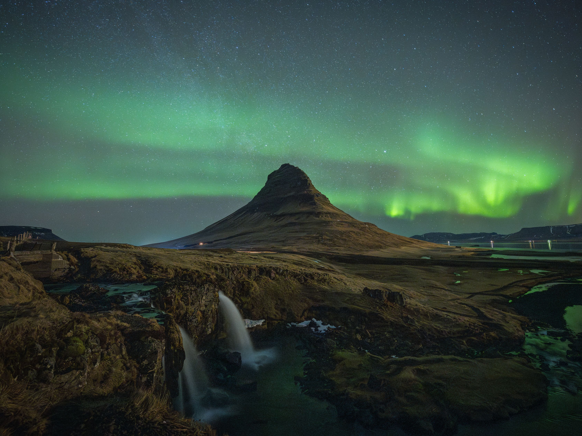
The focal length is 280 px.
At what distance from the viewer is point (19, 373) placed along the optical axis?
267 inches

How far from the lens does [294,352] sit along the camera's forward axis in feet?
63.7

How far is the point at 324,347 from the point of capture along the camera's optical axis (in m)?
19.3

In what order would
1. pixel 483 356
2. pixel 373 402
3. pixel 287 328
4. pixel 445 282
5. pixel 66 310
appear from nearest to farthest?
pixel 66 310, pixel 373 402, pixel 483 356, pixel 287 328, pixel 445 282

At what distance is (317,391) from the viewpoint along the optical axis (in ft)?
47.4

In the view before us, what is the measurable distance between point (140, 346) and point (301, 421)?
7.62 metres

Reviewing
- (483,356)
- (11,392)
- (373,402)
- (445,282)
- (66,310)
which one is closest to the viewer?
(11,392)

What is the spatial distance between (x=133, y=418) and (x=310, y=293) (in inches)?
887

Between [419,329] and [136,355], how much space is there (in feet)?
67.0

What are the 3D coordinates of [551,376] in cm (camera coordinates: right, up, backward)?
(1454, -893, -1639)

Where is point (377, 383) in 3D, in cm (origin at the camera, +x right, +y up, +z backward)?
(426, -828, -1419)

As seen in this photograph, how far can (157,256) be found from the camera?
26.7 metres

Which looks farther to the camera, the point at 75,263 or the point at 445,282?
the point at 445,282

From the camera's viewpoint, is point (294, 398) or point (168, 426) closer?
point (168, 426)

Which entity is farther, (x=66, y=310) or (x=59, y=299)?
(x=59, y=299)

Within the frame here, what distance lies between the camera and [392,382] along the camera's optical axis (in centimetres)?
1411

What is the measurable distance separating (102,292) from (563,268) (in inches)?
3442

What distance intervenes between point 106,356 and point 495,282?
56.7m

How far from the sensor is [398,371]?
49.9 ft

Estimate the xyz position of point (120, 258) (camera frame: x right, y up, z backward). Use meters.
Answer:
(-14.37, -3.46, -23.10)

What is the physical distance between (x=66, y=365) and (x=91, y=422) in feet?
6.63

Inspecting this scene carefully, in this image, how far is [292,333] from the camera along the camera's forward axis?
73.0ft

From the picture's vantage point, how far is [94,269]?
20065 millimetres
